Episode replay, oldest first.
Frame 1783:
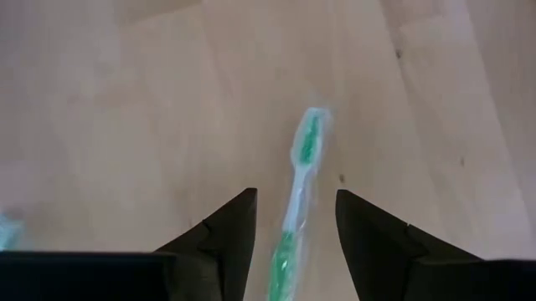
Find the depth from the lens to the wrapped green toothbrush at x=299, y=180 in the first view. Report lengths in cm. Around 14.3 centimeters.
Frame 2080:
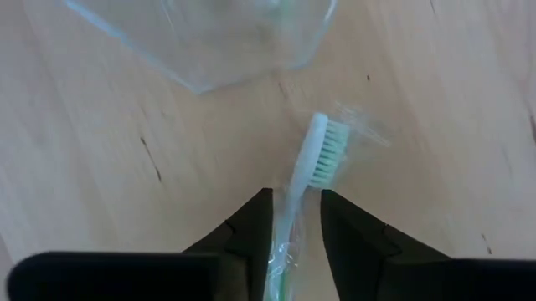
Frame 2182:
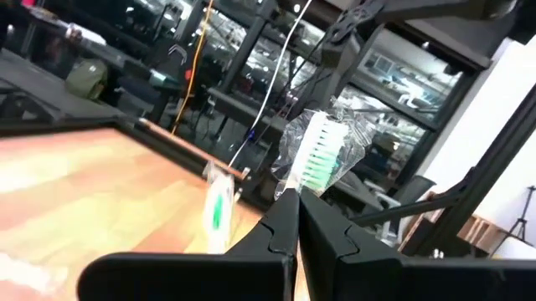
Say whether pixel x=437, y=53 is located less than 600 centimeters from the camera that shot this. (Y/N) Y
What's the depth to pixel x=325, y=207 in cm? 8.6 centimeters or so.
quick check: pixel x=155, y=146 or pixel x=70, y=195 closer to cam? Pixel x=70, y=195 is nearer.
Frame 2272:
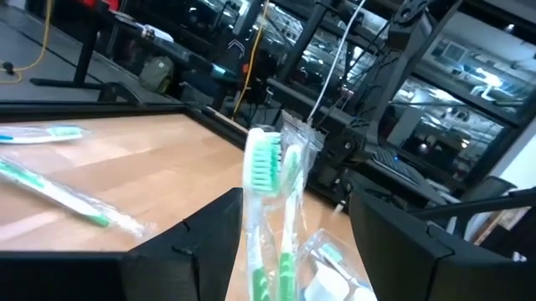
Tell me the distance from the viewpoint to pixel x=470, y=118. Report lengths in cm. I'd estimate 299.2 centimeters.
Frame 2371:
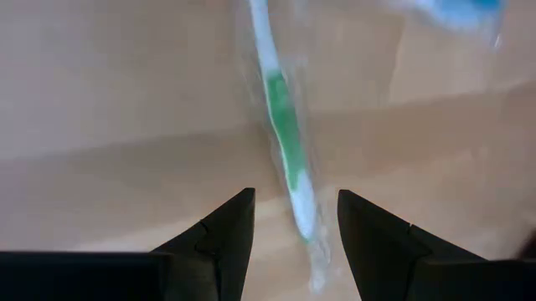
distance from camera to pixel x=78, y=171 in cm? It's about 10.4 centimeters away.
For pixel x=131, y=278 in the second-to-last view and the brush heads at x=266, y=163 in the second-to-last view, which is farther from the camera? It would be the brush heads at x=266, y=163 in the second-to-last view.
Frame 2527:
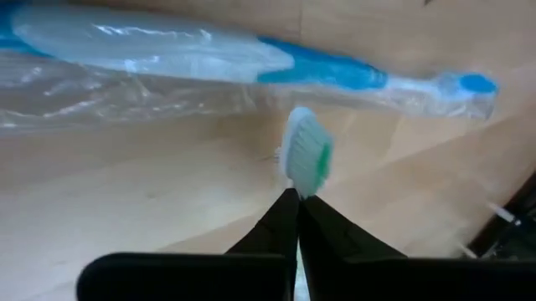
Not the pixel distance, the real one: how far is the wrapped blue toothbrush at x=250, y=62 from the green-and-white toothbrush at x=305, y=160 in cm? ~4.1 centimeters
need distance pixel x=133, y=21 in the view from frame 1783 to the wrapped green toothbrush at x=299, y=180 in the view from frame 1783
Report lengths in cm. Just about 12.3 centimeters.
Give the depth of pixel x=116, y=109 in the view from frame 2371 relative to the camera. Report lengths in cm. Depth: 9.8 centimeters.
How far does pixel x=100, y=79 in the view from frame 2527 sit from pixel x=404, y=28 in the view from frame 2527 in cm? Around 10.3 centimeters, point to point.
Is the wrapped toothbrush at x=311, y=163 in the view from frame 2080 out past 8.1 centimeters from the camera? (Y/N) Y
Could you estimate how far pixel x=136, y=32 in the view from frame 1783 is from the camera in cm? 14.3 centimeters.
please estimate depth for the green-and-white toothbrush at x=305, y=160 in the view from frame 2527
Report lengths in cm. Depth: 9.7 centimeters.
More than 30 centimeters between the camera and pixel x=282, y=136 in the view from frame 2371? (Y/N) N
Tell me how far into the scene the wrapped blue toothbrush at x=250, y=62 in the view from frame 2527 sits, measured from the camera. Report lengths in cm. It's roughly 7.3 centimeters from the lens.
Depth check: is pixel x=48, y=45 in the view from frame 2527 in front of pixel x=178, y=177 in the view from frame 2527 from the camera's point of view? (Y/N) Y
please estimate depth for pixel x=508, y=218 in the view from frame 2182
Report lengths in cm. 289.6 centimeters or so.
